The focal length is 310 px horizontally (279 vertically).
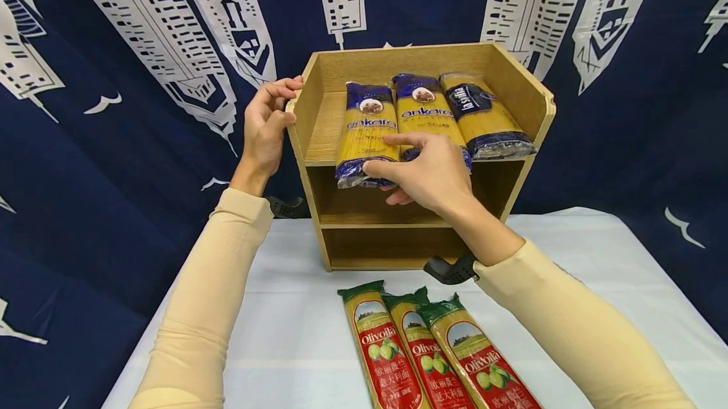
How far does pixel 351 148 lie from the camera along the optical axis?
402mm

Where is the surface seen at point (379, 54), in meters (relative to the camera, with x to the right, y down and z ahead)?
(0.027, -0.297, 0.553)

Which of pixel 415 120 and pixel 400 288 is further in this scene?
pixel 400 288

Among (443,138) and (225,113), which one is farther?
(225,113)

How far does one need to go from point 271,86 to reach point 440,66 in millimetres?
323

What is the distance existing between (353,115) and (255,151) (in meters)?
0.17

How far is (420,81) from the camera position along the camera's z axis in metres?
0.55

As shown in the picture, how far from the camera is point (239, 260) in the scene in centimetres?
36.5

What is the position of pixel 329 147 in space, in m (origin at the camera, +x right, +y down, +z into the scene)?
(-0.050, -0.092, 0.449)

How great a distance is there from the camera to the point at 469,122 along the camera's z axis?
0.44 metres

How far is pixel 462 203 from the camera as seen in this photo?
303 millimetres

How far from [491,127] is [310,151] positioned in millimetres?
248

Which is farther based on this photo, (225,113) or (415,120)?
(225,113)

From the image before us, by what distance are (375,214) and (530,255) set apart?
0.28m

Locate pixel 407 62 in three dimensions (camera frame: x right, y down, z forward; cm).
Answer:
(7.8, -28.3, 55.6)

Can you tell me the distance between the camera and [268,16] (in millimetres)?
477

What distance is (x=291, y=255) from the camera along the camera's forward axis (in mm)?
685

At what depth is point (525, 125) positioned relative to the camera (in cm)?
41.8

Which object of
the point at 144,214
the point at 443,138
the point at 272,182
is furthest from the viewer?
the point at 272,182

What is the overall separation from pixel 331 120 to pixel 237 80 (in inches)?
7.94

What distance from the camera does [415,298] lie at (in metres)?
0.58

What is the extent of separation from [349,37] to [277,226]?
475 millimetres

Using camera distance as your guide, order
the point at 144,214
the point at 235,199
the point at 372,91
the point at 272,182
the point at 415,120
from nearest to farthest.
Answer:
the point at 235,199 < the point at 415,120 < the point at 372,91 < the point at 144,214 < the point at 272,182
